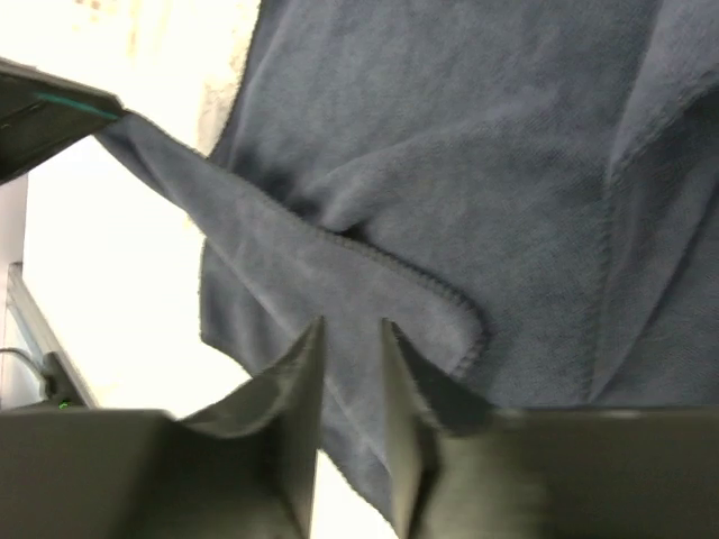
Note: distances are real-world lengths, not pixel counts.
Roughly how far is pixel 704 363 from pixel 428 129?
0.460ft

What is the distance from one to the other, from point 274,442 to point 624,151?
0.145m

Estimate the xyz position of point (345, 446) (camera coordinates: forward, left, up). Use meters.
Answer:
(0.252, 0.007, -0.101)

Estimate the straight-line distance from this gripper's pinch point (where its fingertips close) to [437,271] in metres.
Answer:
0.072

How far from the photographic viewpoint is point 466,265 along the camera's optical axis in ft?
0.645

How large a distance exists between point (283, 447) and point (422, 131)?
17.2 cm

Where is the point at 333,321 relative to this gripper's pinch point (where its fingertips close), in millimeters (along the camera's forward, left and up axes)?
(101, 12, -8)

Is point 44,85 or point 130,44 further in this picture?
point 130,44

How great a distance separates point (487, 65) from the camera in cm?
18.5

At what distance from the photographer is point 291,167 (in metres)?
0.259

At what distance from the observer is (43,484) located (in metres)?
0.031

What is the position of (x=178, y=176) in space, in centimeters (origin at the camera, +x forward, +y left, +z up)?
(26.7, 11.0, 5.7)

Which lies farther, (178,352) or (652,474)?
(178,352)

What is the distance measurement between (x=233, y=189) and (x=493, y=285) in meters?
0.158

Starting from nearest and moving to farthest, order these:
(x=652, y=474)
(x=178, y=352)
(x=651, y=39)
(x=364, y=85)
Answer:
1. (x=652, y=474)
2. (x=651, y=39)
3. (x=364, y=85)
4. (x=178, y=352)

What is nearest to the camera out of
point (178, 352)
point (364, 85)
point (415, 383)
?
point (415, 383)

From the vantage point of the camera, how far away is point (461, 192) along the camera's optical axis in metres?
0.196

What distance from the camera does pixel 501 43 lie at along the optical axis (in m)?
0.180

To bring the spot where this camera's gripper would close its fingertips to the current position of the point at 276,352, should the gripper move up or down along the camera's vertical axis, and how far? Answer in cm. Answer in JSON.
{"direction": "down", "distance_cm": 3.0}

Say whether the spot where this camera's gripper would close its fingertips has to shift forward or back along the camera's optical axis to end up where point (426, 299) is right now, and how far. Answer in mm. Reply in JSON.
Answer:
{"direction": "forward", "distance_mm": 62}

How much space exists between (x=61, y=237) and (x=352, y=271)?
0.475m

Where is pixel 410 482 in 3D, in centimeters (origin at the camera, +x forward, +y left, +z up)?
(7.0, -0.8, -3.4)

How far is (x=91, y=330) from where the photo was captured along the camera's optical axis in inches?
19.52

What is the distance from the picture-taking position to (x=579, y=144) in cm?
16.4

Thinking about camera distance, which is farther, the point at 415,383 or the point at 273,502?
the point at 415,383

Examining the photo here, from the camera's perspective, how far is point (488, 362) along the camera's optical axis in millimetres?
193

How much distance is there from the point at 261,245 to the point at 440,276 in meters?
0.112
